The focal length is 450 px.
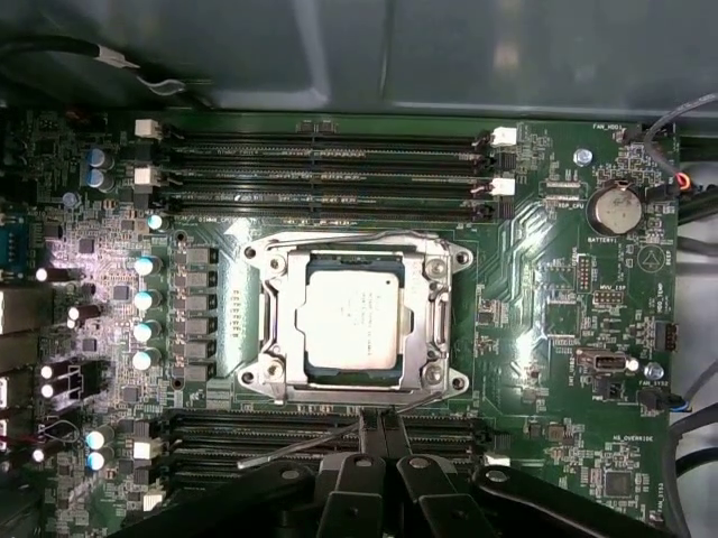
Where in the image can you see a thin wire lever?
(304, 445)

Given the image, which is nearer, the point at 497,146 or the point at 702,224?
the point at 497,146

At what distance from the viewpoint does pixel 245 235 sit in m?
0.20

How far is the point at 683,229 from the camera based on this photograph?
21.1 cm

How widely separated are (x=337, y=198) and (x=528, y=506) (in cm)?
13.9

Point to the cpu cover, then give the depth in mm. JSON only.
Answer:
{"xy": [426, 319], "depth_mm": 191}

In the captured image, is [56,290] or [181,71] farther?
[56,290]

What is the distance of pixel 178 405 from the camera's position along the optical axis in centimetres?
20.0

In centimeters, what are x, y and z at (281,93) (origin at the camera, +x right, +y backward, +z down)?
(-3.3, -19.1, -7.9)

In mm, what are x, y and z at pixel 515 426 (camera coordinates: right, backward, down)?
(71, -199, 67)

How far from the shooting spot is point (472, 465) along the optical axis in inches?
7.55

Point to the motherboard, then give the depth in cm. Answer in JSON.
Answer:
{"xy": [539, 337], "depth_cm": 19.8}

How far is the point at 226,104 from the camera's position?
0.647 feet

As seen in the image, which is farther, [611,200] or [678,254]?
[678,254]

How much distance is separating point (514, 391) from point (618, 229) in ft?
0.28

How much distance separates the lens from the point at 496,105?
188mm

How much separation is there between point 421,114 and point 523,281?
0.09 meters

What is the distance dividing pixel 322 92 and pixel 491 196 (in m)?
0.08

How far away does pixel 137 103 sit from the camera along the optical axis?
195mm

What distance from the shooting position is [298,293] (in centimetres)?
19.2
